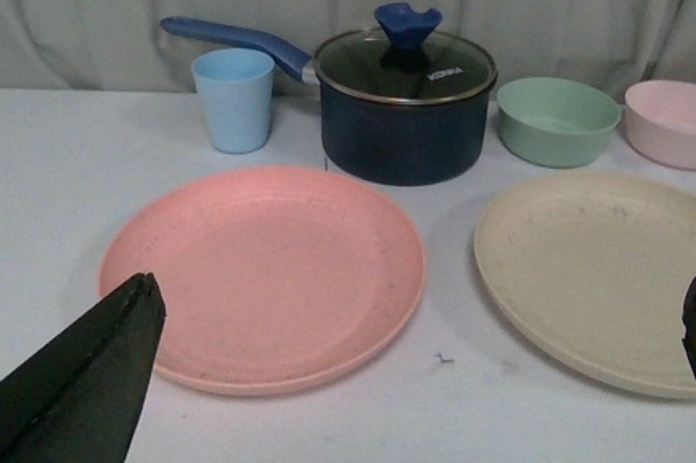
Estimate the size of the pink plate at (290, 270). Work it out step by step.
Actual size ≈ 22.4 cm
Opposite edges: (100, 281), (423, 281)
Size in pixels = 423 - 100 = 323 px
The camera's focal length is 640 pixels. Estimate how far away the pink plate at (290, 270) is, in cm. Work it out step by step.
Depth = focal length * actual size / size in pixels = 640 * 22.4 / 323 = 44.4 cm
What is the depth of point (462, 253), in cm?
50.4
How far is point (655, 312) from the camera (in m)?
0.44
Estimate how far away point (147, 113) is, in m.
0.69
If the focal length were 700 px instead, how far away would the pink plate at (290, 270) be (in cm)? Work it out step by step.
Depth = focal length * actual size / size in pixels = 700 * 22.4 / 323 = 48.5 cm
